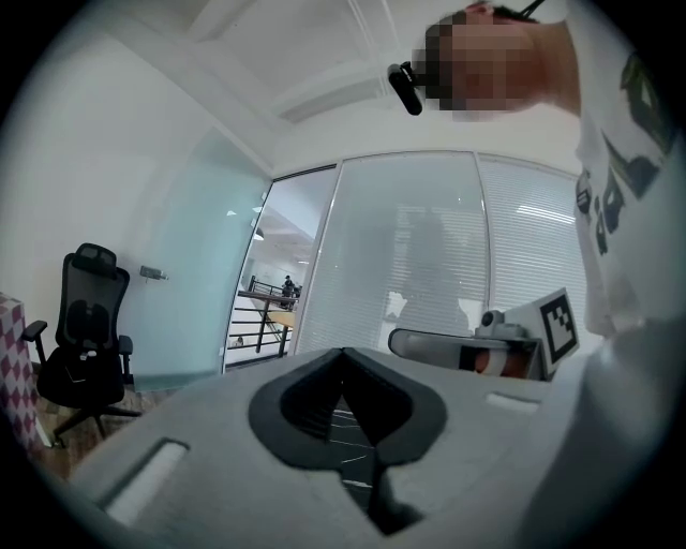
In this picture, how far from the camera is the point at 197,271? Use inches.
44.2
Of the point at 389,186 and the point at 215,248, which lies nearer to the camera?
point at 389,186
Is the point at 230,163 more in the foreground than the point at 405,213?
No
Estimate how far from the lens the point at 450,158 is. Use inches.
35.5
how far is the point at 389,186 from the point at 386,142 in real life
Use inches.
20.2
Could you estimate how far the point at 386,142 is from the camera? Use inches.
44.6
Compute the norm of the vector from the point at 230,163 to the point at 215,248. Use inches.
32.3
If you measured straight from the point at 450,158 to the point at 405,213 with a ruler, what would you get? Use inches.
24.0
